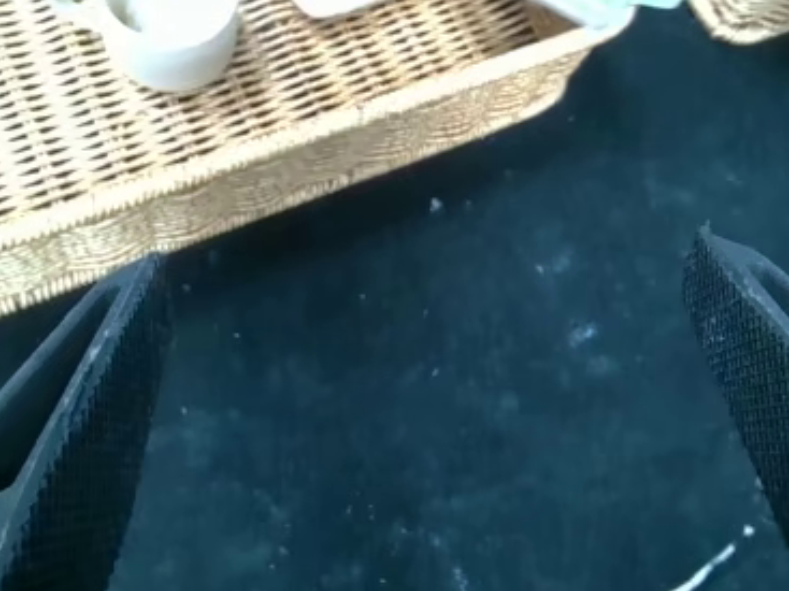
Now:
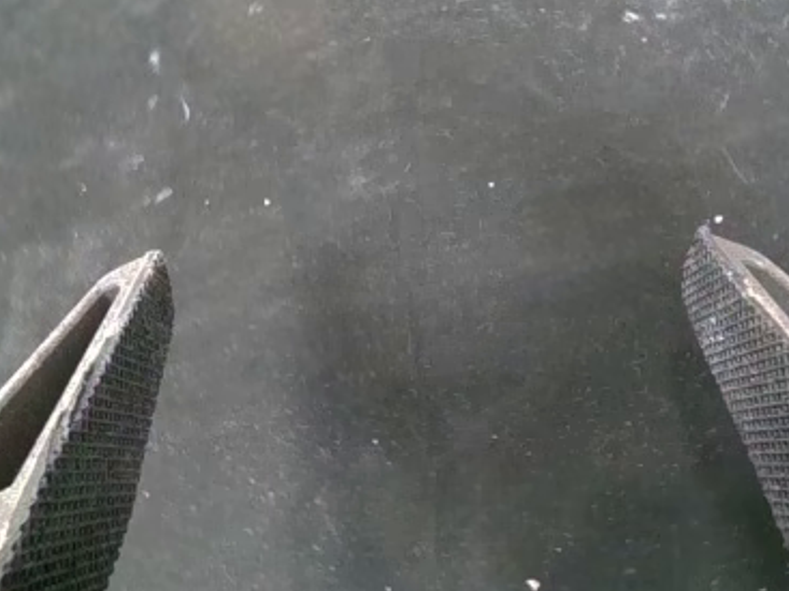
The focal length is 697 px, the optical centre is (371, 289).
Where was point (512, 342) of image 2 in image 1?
out of view
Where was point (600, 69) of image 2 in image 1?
out of view
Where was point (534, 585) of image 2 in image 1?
out of view
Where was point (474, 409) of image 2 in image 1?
out of view
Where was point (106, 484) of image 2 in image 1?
on the gripper
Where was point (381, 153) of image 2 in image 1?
out of view
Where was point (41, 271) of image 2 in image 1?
out of view
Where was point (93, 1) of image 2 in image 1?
out of view
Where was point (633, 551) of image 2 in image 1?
out of view
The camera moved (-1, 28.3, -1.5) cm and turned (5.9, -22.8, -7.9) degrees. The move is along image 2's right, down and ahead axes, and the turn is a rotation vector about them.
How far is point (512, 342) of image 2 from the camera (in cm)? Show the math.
In image 1: out of view, so can't triangulate
Depth ≈ 19.8 cm
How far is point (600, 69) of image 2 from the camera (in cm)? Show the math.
In image 1: out of view, so can't triangulate
Depth ≈ 22.9 cm
